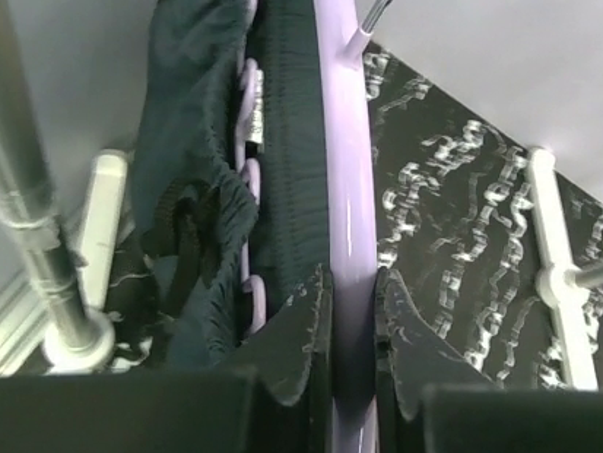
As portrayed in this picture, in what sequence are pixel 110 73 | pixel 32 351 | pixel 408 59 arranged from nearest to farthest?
pixel 110 73 < pixel 32 351 < pixel 408 59

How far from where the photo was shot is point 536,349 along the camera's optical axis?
668 millimetres

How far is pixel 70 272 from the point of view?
312 mm

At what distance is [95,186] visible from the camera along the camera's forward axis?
0.585 metres

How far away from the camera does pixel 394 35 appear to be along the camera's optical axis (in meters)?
0.734

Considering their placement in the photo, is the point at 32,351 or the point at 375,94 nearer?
the point at 32,351

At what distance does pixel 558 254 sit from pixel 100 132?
0.549m

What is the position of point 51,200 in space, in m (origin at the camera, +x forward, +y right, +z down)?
(0.224, -0.093, -0.010)

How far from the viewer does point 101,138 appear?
0.565 m

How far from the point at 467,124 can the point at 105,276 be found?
49.1 centimetres

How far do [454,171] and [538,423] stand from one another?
0.720 meters

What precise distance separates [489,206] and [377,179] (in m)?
0.158

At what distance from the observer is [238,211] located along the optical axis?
205 millimetres

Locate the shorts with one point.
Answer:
(205, 138)

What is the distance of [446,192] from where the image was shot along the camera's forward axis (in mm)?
712

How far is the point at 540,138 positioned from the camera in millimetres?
738

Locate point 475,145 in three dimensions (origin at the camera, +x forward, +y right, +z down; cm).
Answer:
(74.7, 23.6, -11.0)

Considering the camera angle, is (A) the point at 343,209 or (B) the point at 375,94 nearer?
(A) the point at 343,209
